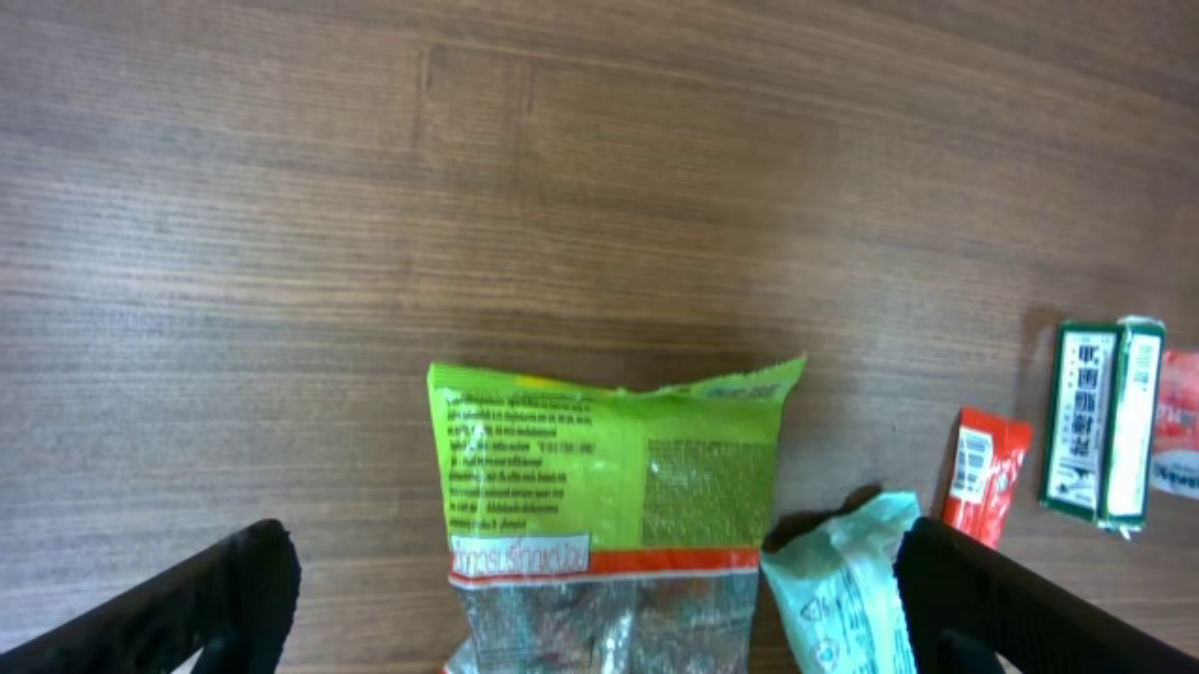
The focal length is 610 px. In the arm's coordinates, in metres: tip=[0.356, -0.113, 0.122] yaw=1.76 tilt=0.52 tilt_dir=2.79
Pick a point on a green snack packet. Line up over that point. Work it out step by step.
Green snack packet: at (609, 480)
Going straight down, the gripper lands at: (505, 437)
Gap right in the picture ~ 0.036 m
Gap up in the picture ~ -0.016 m
Picture right, in the arm's axes = (cos(yaw), sin(yaw)) = (cos(1.76), sin(1.76)) = (-0.188, 0.982)
Picture up, in the arm's axes = (-sin(yaw), cos(yaw)) = (-0.982, -0.188)
Move = gap right * picture right + gap up * picture up = 0.036 * (-0.188, 0.982) + (-0.016) * (-0.982, -0.188) = (0.009, 0.038) m
Goal = tip + move = (0.356, -0.113) + (0.009, 0.038) = (0.365, -0.075) m
Distance to move = sqrt(0.009**2 + 0.038**2) = 0.039 m
Lined up before moving (within 0.02 m)? 0.039 >= 0.02, so no
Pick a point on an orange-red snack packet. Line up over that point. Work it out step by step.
Orange-red snack packet: at (993, 439)
Going straight down, the gripper lands at: (505, 437)
Gap right in the picture ~ 0.232 m
Gap up in the picture ~ -0.015 m
Picture right, in the arm's axes = (cos(yaw), sin(yaw)) = (cos(1.76), sin(1.76)) = (-0.188, 0.982)
Picture up, in the arm's axes = (-sin(yaw), cos(yaw)) = (-0.982, -0.188)
Move = gap right * picture right + gap up * picture up = 0.232 * (-0.188, 0.982) + (-0.015) * (-0.982, -0.188) = (-0.029, 0.231) m
Goal = tip + move = (0.356, -0.113) + (-0.029, 0.231) = (0.327, 0.118) m
Distance to move = sqrt((-0.029)**2 + 0.231**2) = 0.233 m
Lined up before moving (within 0.02 m)? 0.233 >= 0.02, so no
